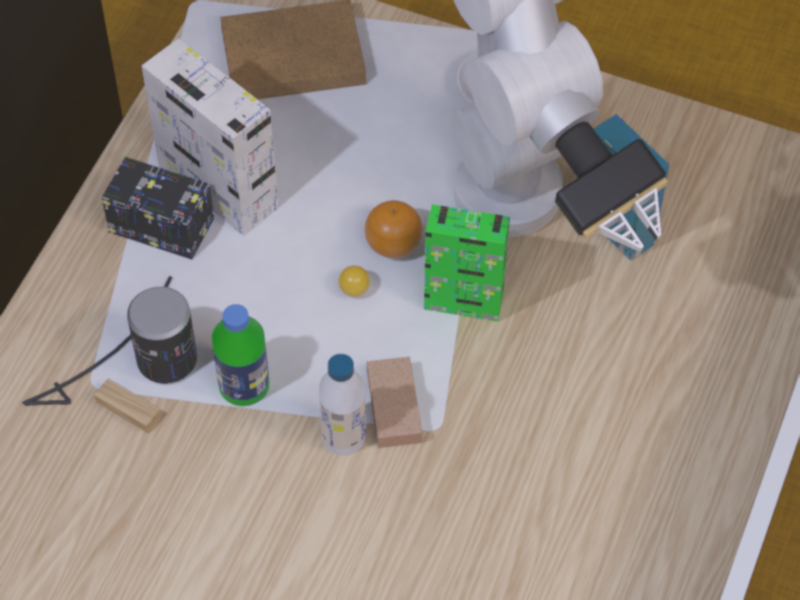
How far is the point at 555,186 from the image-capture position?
97.92 inches

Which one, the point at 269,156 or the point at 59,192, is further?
the point at 59,192

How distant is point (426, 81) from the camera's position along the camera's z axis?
2625 mm

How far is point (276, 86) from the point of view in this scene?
259.1cm

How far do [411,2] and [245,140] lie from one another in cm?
142.2

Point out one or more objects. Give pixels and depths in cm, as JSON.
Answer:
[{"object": "ball", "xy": [354, 281], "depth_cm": 240.6}]

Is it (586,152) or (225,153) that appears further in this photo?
(225,153)

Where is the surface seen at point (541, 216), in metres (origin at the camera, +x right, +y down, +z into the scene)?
(0.178, -0.105, 2.467)

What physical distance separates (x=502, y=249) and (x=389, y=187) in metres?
0.29

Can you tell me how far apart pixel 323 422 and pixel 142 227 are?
371mm

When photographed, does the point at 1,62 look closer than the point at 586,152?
No

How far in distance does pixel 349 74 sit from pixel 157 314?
0.49 metres

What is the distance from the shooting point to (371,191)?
8.285 ft

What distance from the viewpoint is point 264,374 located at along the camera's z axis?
2.32 metres

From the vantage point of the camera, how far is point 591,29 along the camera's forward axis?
3664 mm

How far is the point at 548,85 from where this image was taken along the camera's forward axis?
217.1 cm

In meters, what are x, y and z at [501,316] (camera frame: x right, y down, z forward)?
(0.125, 0.020, 2.422)

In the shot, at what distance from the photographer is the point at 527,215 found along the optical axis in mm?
2462
